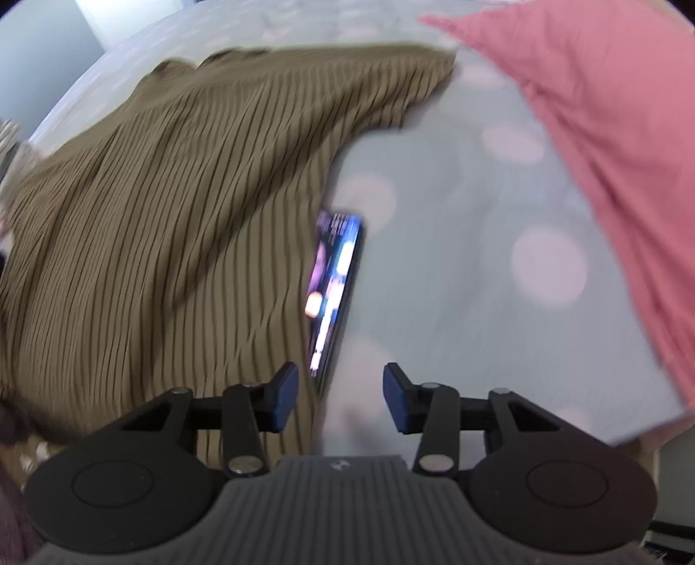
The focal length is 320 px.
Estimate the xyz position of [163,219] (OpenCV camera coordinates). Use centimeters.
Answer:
(-18.4, -7.6, 29.6)

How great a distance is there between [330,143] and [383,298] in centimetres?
16.7

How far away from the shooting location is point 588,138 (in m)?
0.240

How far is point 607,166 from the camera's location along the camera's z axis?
22.0cm

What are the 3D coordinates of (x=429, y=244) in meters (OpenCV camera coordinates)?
(0.069, -0.038, 0.246)

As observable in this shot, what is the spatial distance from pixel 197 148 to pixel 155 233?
12.2cm

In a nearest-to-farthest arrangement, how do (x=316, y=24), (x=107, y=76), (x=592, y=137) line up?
(x=592, y=137) < (x=316, y=24) < (x=107, y=76)

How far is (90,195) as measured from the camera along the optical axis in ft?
1.140

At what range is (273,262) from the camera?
0.250 meters

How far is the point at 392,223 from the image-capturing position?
10.20 inches

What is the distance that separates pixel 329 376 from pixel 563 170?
0.969 feet

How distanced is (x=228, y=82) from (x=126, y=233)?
0.865 feet

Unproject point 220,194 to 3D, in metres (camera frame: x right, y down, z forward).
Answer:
(-0.117, -0.095, 0.290)

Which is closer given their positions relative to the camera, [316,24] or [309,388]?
[309,388]

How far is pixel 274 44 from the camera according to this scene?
1.535ft

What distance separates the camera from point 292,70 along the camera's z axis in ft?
1.208

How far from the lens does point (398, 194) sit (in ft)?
0.885

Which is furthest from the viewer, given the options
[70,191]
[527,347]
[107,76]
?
[107,76]

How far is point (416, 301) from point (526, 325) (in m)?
0.085

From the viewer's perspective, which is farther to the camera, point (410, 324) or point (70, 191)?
point (70, 191)

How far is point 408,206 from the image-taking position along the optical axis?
0.864 feet

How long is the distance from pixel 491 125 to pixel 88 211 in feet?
1.679
